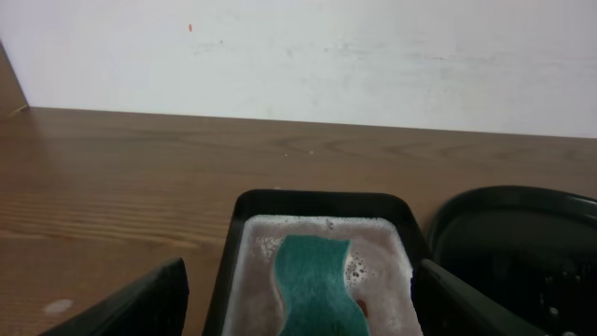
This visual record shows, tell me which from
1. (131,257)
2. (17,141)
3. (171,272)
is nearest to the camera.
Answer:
(171,272)

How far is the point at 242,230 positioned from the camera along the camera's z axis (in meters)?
0.321

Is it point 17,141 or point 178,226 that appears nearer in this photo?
point 178,226

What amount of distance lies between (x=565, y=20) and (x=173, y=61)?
674 mm

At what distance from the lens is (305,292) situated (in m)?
0.239

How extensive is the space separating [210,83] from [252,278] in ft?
1.299

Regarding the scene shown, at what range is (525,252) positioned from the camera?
0.328 metres

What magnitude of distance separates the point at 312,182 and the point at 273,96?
0.222 meters

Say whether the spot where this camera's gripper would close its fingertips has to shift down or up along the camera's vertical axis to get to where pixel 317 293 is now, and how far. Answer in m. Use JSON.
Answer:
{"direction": "down", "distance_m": 0.065}

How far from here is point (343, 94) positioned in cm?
56.7

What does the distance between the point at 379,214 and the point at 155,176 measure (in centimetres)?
30.0

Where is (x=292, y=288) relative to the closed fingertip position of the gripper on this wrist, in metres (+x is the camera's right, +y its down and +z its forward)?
(-0.006, 0.063, 0.147)

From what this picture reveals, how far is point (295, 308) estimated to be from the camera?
0.749ft

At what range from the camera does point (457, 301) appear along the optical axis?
2.74 inches

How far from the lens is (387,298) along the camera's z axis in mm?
269

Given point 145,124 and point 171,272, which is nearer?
point 171,272

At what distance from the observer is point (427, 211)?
38.5cm

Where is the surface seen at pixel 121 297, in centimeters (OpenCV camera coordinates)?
(-4.0, 2.8, 6.6)

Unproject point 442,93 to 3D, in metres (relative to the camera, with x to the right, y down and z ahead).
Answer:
(0.265, -0.140, 0.567)

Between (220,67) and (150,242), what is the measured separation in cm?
34.2

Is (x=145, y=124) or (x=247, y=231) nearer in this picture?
(x=247, y=231)

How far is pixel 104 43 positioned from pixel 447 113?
638mm

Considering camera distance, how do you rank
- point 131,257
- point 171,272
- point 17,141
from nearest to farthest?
point 171,272
point 131,257
point 17,141

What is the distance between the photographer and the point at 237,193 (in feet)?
1.284

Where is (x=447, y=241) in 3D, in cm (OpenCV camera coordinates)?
(16.2, 8.1, 33.6)

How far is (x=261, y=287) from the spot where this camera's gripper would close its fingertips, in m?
0.196

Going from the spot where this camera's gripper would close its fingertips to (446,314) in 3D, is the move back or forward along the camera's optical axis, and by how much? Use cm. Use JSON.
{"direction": "back", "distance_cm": 2.0}
